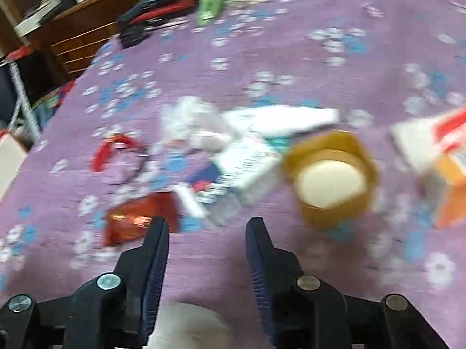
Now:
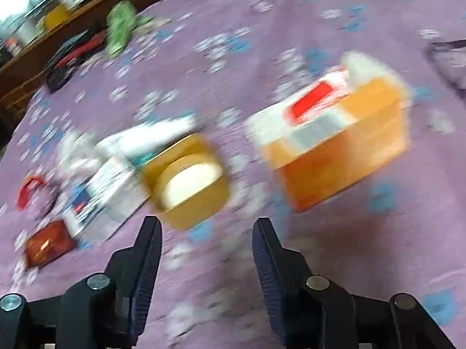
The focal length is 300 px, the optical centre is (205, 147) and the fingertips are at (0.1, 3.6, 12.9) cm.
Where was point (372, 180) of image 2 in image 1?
out of view
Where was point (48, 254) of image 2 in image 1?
[141, 231]
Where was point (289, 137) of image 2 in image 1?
[459, 157]
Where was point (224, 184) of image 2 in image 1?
[369, 188]
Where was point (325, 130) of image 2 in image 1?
out of view
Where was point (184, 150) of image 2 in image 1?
[326, 143]
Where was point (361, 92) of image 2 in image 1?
out of view
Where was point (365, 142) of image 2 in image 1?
out of view
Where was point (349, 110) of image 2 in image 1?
out of view
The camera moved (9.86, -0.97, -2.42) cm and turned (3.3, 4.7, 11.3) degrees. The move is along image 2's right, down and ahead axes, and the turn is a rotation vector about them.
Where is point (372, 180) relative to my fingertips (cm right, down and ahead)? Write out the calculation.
Same point in image 1: out of view, so can't triangulate
Estimated depth ≈ 18.6 cm
Right of the camera ≈ 11.7 cm
Down from the camera ≈ 2.3 cm
From the fingertips = (right, down, depth) - fingertips = (11.7, 2.3, 18.6) - (0.1, 3.6, 12.9) = (11.6, -1.3, 5.7) cm
Between the fingers? no
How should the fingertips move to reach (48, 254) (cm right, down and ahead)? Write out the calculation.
Same point in image 1: (141, 231)
Lens distortion: too large to triangulate
Estimated depth ≈ 25.4 cm
Right of the camera ≈ -15.6 cm
Down from the camera ≈ 10.6 cm
From the fingertips = (right, down, depth) - fingertips = (-15.6, 10.6, 25.4) - (0.1, 3.6, 12.9) = (-15.7, 7.0, 12.5) cm
Between the fingers? no
